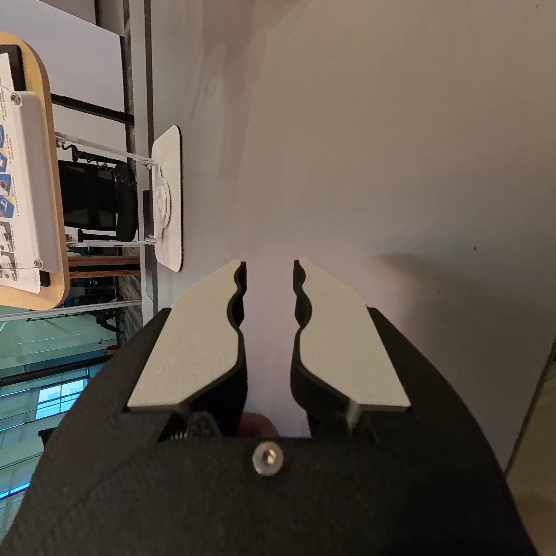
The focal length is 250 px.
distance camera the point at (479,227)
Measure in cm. 11.1
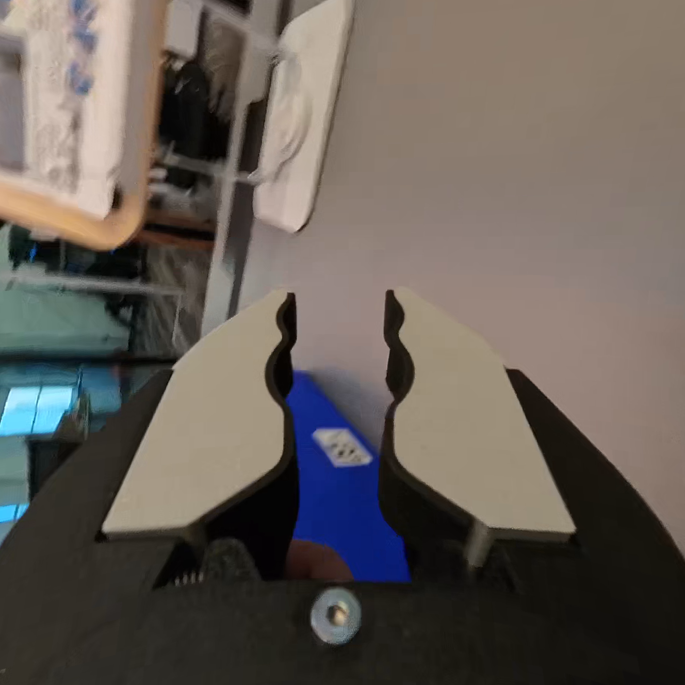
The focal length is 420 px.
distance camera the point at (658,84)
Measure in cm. 16.8
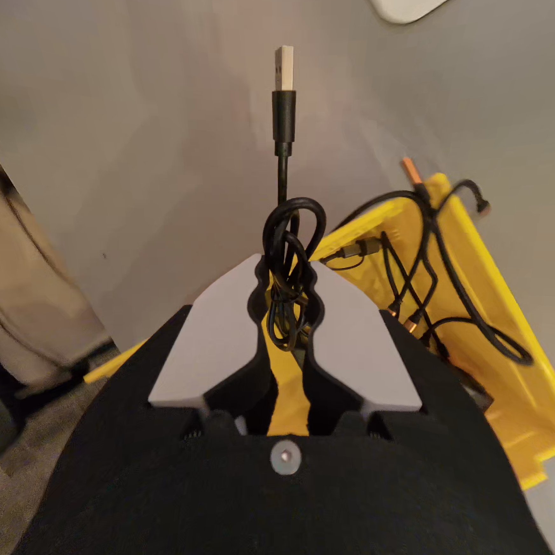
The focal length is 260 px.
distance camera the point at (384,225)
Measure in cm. 23.9
